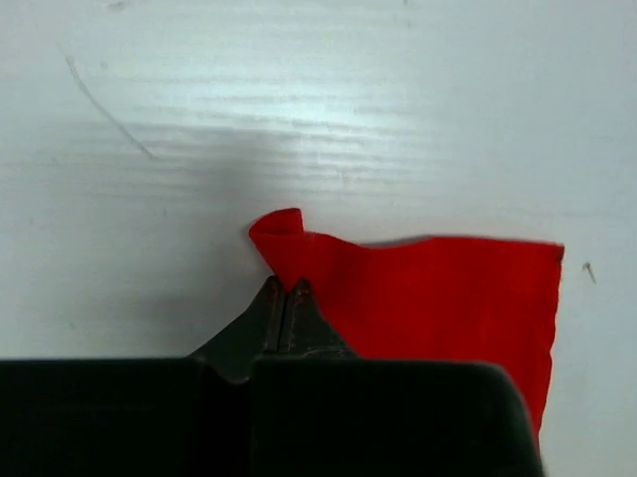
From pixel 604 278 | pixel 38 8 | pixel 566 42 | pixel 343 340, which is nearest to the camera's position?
pixel 343 340

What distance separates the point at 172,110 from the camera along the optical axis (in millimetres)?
130

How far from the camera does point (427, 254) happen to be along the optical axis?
6.08 inches

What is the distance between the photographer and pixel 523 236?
0.160 metres

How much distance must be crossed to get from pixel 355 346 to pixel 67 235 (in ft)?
0.346

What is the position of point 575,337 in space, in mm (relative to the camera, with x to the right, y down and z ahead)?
(104, 40, 174)

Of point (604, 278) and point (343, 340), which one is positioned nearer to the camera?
point (343, 340)

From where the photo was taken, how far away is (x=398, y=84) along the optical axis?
0.461 ft

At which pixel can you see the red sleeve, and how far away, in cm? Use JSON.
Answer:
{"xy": [443, 290], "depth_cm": 15.9}

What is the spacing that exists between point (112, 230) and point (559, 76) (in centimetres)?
16.1

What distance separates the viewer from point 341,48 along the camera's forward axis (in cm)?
13.5

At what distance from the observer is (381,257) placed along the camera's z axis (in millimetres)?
151

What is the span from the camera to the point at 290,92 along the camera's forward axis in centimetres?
13.5

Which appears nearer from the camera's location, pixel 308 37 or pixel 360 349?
pixel 308 37

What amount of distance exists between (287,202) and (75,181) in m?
0.067

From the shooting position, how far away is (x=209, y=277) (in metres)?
0.143

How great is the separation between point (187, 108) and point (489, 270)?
0.121 metres

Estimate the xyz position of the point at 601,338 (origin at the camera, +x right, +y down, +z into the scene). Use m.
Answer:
(0.117, 0.041, 0.176)
